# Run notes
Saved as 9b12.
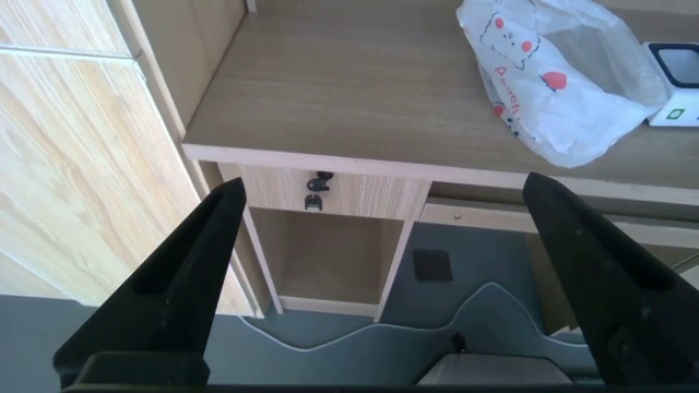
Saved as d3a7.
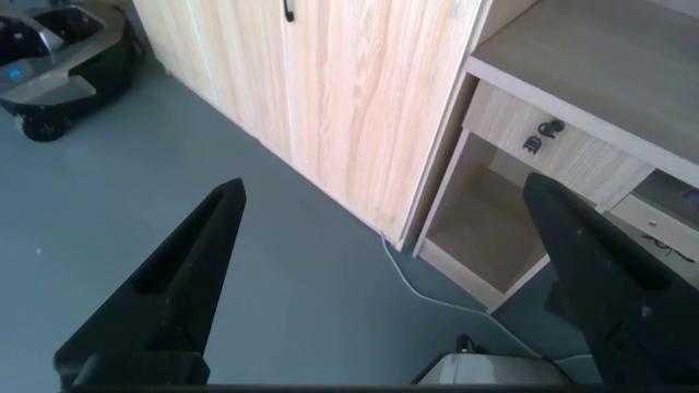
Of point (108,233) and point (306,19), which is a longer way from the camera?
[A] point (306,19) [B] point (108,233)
[B] point (108,233)
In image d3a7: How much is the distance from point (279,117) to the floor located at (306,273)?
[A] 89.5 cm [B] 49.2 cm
[B] 49.2 cm
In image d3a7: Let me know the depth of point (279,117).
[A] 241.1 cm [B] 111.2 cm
[B] 111.2 cm
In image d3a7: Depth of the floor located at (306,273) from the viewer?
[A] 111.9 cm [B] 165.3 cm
[A] 111.9 cm
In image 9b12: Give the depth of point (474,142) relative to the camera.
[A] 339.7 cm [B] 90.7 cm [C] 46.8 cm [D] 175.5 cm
[C] 46.8 cm
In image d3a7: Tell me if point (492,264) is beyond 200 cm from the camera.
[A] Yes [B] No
[B] No
